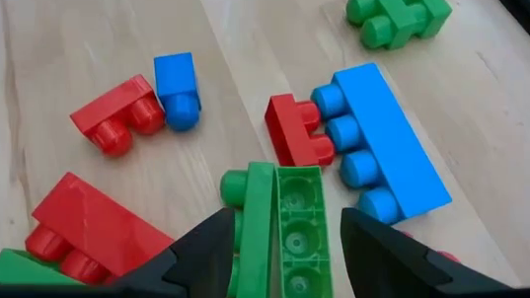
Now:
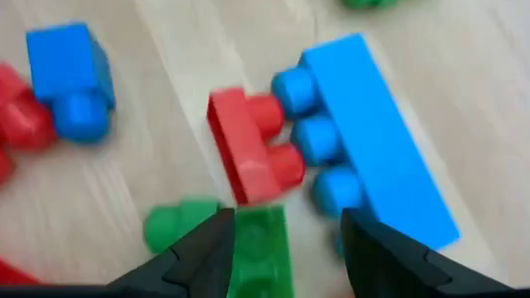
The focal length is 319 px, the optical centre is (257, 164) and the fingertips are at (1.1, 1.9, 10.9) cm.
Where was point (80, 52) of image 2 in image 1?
[186, 69]
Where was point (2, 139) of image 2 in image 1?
[130, 124]
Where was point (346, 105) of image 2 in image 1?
[366, 110]
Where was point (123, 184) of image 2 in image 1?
[203, 159]
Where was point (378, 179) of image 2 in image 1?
[390, 162]
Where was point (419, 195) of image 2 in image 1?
[421, 174]
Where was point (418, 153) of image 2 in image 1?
[420, 146]
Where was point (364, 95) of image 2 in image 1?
[379, 104]
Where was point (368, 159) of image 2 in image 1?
[382, 147]
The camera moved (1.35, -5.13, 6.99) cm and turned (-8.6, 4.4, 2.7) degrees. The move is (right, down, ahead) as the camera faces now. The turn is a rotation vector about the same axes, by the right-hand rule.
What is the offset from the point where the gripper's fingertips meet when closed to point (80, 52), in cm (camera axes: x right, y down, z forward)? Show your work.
Match in image 1: (186, 69)
Lens distortion: small
With the camera's turn undone = (186, 69) rotated by (8.6, -4.4, -2.7) degrees = (149, 16)
Disparity in x = 149 - 80 = 69 px
Pixels from centre = 149 - 257 = -108 px
Depth = (focal length * move right - pixels from centre * move ahead) / disparity = (319 * 1.35 - (-108) * 6.99) / 69 = (430.65 - (-754.92)) / 69 = 1185.57 / 69 = 17.2 cm
Right of the camera ~ -9.7 cm
Down from the camera ~ -6.1 cm
From the fingertips = (right, down, depth) - fingertips = (-9.7, -6.1, 17.2) - (1.1, 1.9, 10.9) = (-10.8, -8.0, 6.3) cm
Is that point where the fingertips would close? no
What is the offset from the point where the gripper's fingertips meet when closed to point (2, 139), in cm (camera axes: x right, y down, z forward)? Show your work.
Match in image 1: (130, 124)
Lens distortion: small
With the camera's turn undone = (130, 124) rotated by (8.6, -4.4, -2.7) degrees = (93, 79)
Disparity in x = 93 - 2 = 91 px
Pixels from centre = 93 - 257 = -164 px
Depth = (focal length * move right - pixels from centre * move ahead) / disparity = (319 * 1.35 - (-164) * 6.99) / 91 = (430.65 - (-1146.36)) / 91 = 1577.01 / 91 = 17.3 cm
Right of the camera ~ -14.0 cm
Down from the camera ~ -1.4 cm
From the fingertips = (right, down, depth) - fingertips = (-14.0, -1.4, 17.3) - (1.1, 1.9, 10.9) = (-15.1, -3.3, 6.4) cm
Is that point where the fingertips would close? no
